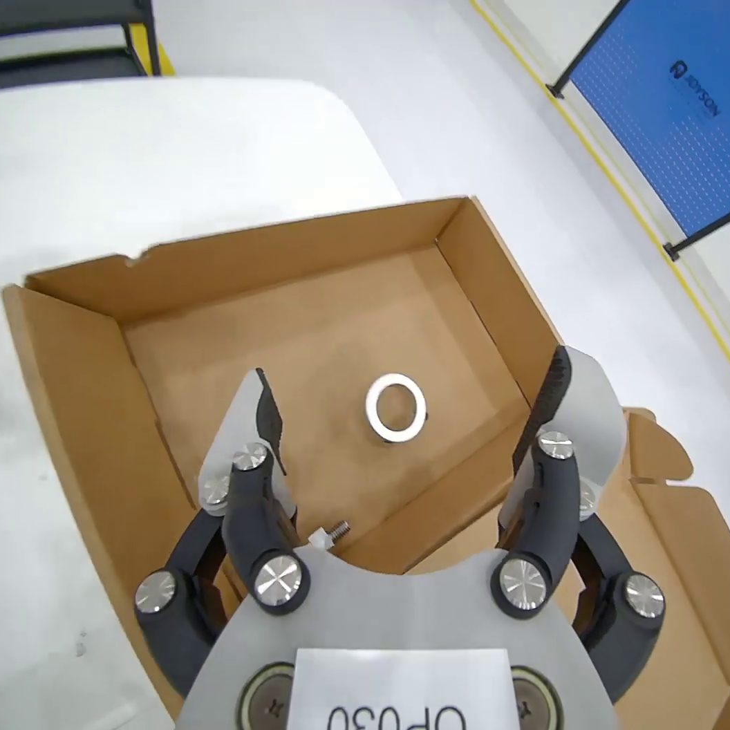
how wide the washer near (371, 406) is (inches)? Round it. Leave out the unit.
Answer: 2
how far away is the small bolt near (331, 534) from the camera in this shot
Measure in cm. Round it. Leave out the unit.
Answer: 22
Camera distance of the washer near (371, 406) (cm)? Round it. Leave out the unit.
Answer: 26
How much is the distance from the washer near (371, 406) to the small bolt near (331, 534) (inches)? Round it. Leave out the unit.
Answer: 3
